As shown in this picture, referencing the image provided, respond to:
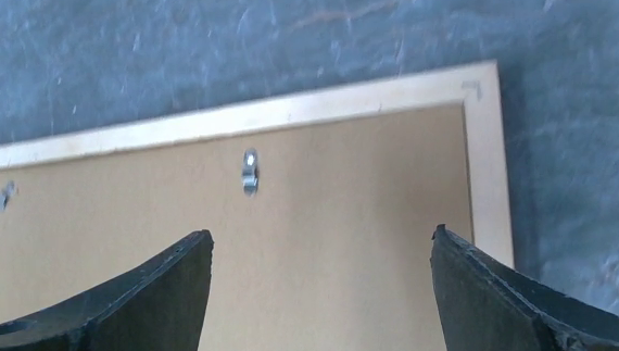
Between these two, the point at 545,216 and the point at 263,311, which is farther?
the point at 263,311

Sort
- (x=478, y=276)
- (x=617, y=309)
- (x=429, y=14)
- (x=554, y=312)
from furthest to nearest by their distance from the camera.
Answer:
(x=429, y=14)
(x=617, y=309)
(x=478, y=276)
(x=554, y=312)

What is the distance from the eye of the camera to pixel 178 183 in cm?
28.0

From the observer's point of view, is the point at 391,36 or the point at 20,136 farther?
the point at 20,136

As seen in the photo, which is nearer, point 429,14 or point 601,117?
point 601,117

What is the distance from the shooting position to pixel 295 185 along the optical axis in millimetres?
249

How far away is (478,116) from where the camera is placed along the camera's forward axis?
0.202 meters

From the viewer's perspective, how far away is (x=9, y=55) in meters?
0.355

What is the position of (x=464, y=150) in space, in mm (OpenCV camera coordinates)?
(71, -11, 212)

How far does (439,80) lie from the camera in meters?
0.218

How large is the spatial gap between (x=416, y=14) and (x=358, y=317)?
15.1 centimetres

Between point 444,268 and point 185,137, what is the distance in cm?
18.8

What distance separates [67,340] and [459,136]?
0.184 meters

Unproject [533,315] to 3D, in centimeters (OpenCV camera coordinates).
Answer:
(3.8, 2.4, 7.8)

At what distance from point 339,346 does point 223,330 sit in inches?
2.77

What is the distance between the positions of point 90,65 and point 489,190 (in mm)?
265

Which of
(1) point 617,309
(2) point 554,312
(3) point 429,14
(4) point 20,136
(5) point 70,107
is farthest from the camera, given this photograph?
(4) point 20,136

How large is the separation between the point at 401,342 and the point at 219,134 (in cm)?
14.7

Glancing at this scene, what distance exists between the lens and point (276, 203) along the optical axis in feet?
0.832

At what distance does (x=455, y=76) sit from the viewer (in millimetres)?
214

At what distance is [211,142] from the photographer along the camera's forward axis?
273mm

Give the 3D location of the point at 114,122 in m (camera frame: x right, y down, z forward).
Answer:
(-0.125, -0.034, 0.306)

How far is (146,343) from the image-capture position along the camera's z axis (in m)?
0.094
